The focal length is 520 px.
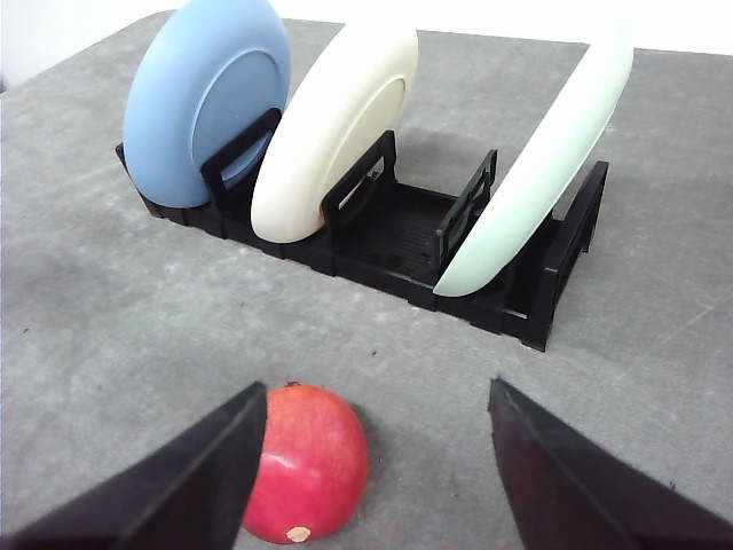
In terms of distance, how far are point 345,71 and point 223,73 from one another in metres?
0.130

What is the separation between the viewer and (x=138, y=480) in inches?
3.17

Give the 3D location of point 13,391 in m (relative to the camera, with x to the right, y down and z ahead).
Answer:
(-0.272, 0.088, 0.388)

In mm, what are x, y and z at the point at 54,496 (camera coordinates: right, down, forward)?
(-203, 141, 327)

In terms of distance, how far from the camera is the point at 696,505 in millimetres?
75

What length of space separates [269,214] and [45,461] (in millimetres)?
221

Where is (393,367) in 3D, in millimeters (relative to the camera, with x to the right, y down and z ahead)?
(12, 65, 360)

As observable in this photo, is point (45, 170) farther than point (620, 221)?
Yes

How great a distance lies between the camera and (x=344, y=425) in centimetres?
26.9

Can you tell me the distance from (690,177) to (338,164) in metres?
0.315

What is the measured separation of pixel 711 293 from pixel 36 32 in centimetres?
134.4

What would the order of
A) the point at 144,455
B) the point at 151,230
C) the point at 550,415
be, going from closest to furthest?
the point at 550,415 < the point at 144,455 < the point at 151,230

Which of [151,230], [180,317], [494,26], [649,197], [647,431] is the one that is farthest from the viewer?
[494,26]

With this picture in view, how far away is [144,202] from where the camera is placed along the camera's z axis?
0.524m

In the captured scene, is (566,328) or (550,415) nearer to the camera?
(550,415)

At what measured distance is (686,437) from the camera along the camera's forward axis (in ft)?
0.992

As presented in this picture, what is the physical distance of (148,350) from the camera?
0.399 metres

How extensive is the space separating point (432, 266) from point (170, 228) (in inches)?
10.54

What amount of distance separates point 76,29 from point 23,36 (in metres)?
0.197

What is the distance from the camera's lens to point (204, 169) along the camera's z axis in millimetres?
429

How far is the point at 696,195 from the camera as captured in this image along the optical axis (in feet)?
1.440

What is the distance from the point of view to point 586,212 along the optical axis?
338 mm

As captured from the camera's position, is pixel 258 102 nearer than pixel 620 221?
No
